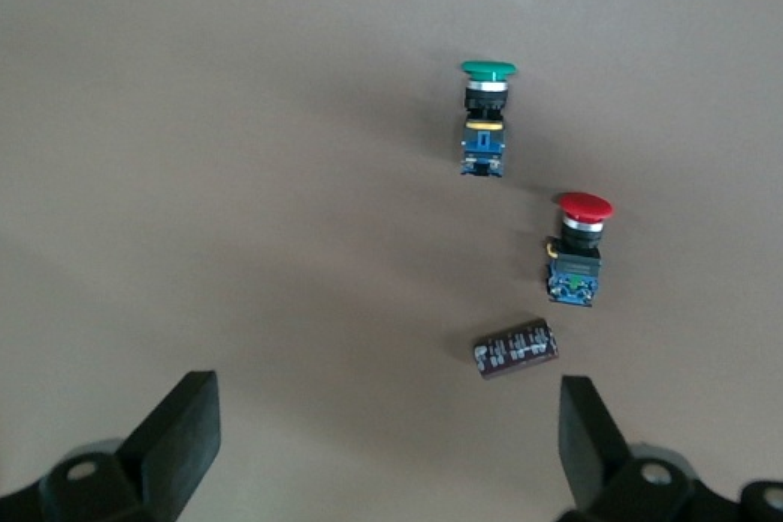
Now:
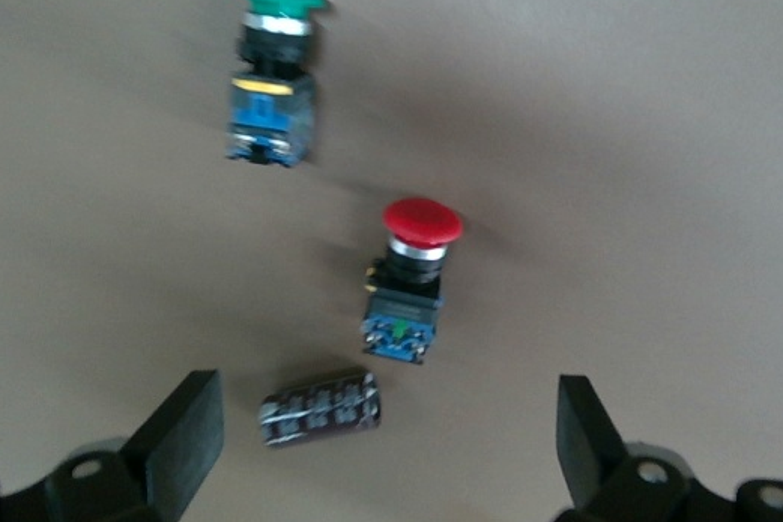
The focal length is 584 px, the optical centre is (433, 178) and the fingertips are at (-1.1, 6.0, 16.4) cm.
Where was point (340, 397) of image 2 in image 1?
[532, 337]
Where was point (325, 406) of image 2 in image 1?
[522, 345]
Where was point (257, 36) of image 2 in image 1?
[479, 94]
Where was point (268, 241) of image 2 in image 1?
[474, 231]
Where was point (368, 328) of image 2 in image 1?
[553, 283]
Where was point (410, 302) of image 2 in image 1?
[582, 262]
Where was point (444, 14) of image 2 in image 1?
[590, 69]
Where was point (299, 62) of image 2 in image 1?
[501, 108]
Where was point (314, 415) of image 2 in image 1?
[515, 351]
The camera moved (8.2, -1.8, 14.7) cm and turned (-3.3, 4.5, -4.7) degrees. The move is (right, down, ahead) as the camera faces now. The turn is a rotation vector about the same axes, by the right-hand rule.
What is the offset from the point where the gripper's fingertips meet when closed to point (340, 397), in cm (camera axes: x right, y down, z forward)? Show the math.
In image 1: (532, 337)
Lens distortion: small
With the camera's turn undone = (532, 337) rotated by (3.3, -4.5, 4.7) degrees = (473, 306)
Shift in x = 473 - 340 = 133 px
Pixels from centre = 473 - 433 = 40 px
Depth = (focal length * move right - pixels from centre * move ahead) / shift = (584 * 8.2 - 40 * 14.7) / 133 = (4788.8 - 588) / 133 = 4200.8 / 133 = 31.6 cm
Right of the camera ~ -5.1 cm
Down from the camera ~ 12.0 cm
Offset = (right, down, depth) - fingertips = (-5.1, 12.0, 31.6) - (-1.1, 6.0, 16.4) = (-4.0, 6.0, 15.2) cm
Between the fingers? no
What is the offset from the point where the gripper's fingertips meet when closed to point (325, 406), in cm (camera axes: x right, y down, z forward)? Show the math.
In image 1: (522, 345)
Lens distortion: small
With the camera's turn undone = (522, 345) rotated by (3.3, -4.5, 4.7) degrees = (462, 313)
Shift in x = 462 - 325 = 137 px
Pixels from centre = 462 - 433 = 29 px
Depth = (focal length * move right - pixels from centre * move ahead) / shift = (584 * 8.2 - 29 * 14.7) / 137 = (4788.8 - 426.3) / 137 = 4362.5 / 137 = 31.8 cm
Right of the camera = (x - centre x) * depth / focal length = (325 - 433) * 31.8 / 584 = -5.9 cm
Down from the camera = (y - centre y) * depth / focal length = (406 - 178) * 31.8 / 584 = 12.4 cm
Offset = (right, down, depth) - fingertips = (-5.9, 12.4, 31.8) - (-1.1, 6.0, 16.4) = (-4.8, 6.4, 15.4) cm
Between the fingers? no
